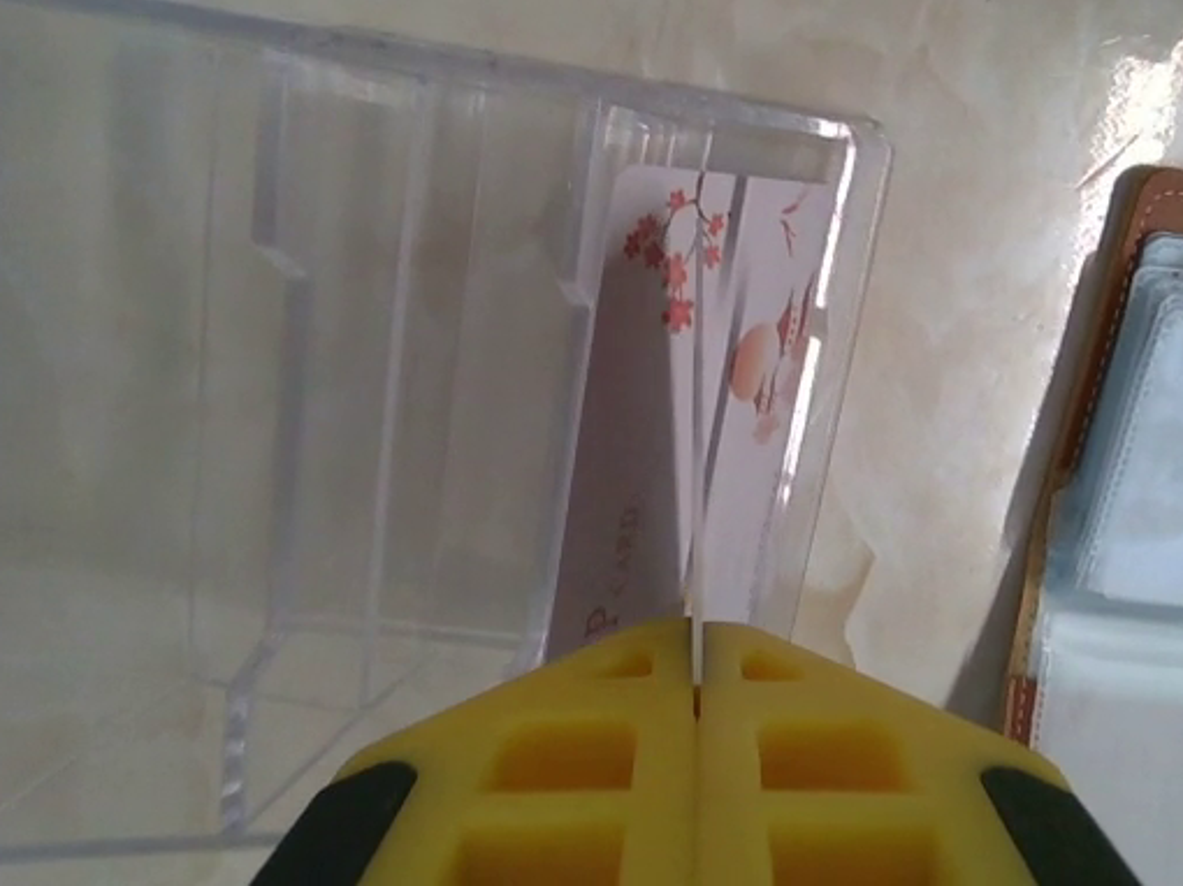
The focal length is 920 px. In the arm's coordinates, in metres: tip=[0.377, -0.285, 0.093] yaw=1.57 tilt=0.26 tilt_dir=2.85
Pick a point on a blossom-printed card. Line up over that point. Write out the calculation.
Blossom-printed card: pixel (768, 353)
Going straight down, the gripper lands at: (677, 511)
Error right in the picture ≈ 0.015 m
Error up in the picture ≈ 0.021 m
Picture right, in the arm's axes = (cos(yaw), sin(yaw)) = (cos(1.57), sin(1.57)) = (0.001, 1.000)
Picture up, in the arm's axes = (-sin(yaw), cos(yaw)) = (-1.000, 0.001)
Move = error right * picture right + error up * picture up = 0.015 * (0.001, 1.000) + 0.021 * (-1.000, 0.001) = (-0.021, 0.015) m
Target = tip + move = (0.377, -0.285) + (-0.021, 0.015) = (0.356, -0.270) m
Length of the move = sqrt((-0.021)^2 + 0.015^2) = 0.026 m
Lined up already (within 0.02 m)? 0.026 >= 0.02, so no
